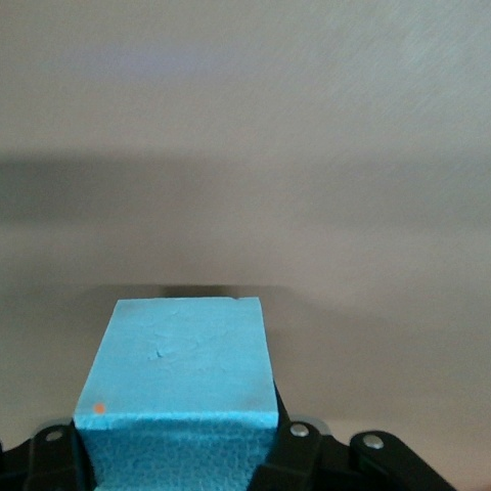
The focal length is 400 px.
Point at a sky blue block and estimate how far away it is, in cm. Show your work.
Location: (176, 411)
Endpoints: (81, 394), (274, 394)
Span in the image = 274 - 81 = 193 px
Real span ≈ 5.6 cm
Distance = focal length * real span / span in the image = 400 * 5.6 / 193 = 11.6 cm
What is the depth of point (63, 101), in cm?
17.0
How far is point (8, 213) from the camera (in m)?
0.187
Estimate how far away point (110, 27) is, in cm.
15.9
